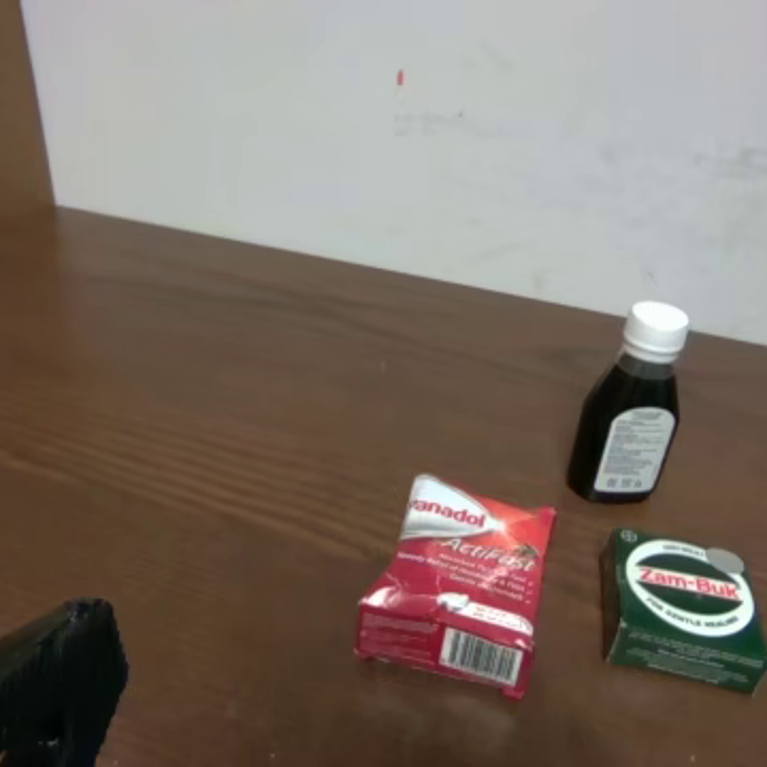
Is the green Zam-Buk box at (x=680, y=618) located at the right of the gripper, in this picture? yes
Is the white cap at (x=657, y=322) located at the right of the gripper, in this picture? yes
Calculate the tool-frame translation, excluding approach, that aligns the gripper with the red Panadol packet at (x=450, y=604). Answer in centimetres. 0.7 centimetres right and 12.2 centimetres down.
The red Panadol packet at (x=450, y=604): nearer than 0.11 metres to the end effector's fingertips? no
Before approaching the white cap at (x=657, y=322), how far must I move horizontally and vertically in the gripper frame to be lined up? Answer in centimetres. 10.8 centimetres right and 4.9 centimetres down.
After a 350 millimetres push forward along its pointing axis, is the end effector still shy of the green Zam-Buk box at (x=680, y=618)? no
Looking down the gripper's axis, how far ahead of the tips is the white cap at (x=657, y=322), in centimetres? 24.4 centimetres forward.
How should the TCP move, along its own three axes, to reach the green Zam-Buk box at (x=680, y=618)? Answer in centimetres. 10.3 centimetres right, 14.1 centimetres down and 14.4 centimetres forward.
